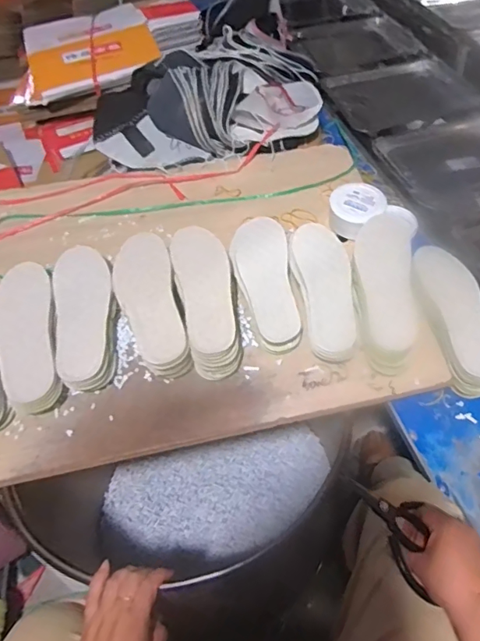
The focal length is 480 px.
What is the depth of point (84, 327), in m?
0.703
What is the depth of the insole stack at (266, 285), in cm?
78.7
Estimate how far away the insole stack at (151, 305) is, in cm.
73.4
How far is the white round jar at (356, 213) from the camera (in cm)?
88.6
